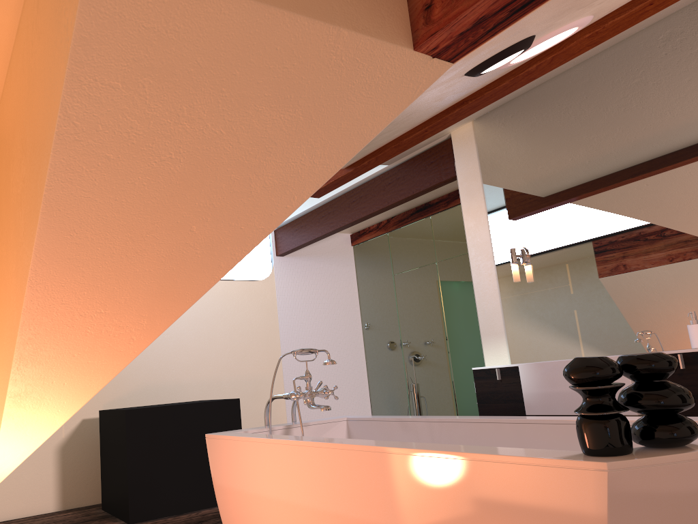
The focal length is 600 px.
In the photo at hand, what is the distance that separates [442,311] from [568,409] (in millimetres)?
2901

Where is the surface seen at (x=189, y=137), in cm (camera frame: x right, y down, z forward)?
(-34, -32, 130)

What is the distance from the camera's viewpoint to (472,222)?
4.14 m

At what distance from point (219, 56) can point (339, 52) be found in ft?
0.84

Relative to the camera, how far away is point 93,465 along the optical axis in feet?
16.7

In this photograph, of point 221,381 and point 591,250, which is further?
point 221,381

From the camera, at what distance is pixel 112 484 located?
14.9ft

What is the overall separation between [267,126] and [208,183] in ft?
0.65

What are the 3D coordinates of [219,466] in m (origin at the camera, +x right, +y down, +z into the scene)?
(-0.58, 0.81, 2.73)

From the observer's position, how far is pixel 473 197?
163 inches

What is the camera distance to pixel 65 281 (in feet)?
4.90

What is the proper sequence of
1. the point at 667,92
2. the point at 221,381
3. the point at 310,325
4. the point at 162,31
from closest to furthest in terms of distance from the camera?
the point at 162,31 → the point at 667,92 → the point at 221,381 → the point at 310,325

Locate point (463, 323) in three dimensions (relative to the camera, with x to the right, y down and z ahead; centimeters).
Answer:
(107, 34, 562)

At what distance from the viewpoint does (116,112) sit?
1188 mm

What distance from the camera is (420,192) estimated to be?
462cm

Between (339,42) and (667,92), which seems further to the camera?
(667,92)

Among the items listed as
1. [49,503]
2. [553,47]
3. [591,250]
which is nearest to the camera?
[553,47]

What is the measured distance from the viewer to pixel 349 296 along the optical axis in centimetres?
692

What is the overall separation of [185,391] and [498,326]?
123 inches

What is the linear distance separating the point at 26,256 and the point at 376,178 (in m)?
3.83

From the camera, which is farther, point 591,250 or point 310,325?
point 310,325

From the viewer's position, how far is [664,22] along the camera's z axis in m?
3.10

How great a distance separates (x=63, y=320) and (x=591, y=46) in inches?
83.9
